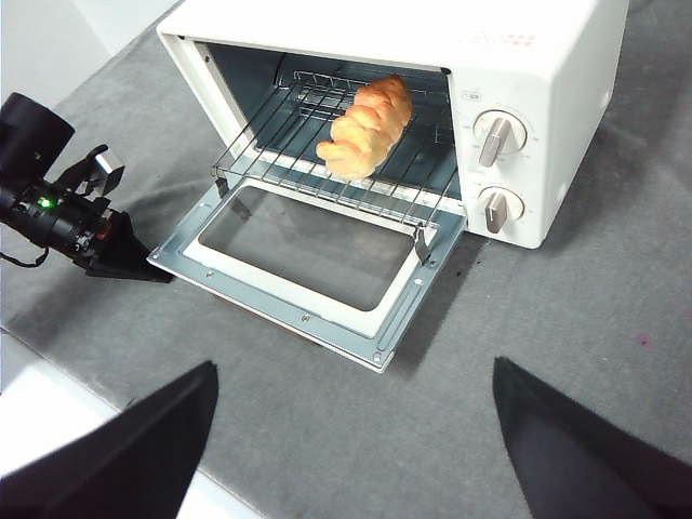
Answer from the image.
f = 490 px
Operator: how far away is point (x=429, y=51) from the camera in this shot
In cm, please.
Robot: 32.1
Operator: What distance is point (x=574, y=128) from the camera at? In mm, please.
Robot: 379
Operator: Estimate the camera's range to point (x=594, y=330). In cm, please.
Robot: 39.5
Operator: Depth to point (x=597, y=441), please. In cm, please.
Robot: 8.2
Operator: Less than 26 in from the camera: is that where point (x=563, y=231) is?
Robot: Yes
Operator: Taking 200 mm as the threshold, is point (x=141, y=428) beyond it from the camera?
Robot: No
